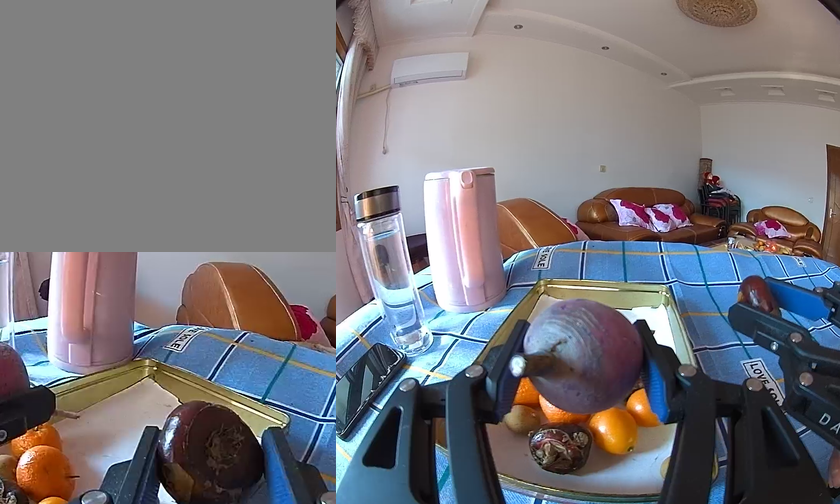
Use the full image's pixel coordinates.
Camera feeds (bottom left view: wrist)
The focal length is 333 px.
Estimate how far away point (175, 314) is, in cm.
259.8
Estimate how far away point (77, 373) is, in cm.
44.5
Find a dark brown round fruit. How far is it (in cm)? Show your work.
Pixel: (209, 457)
Opposite edges: (163, 427), (250, 489)
Apparent size = sqrt((250 - 163)**2 + (489 - 427)**2) = 107 px
Physical size ~ 3.6 cm
Depth = focal length * physical size / apparent size = 333 * 3.6 / 107 = 11.2 cm
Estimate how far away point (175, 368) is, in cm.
38.9
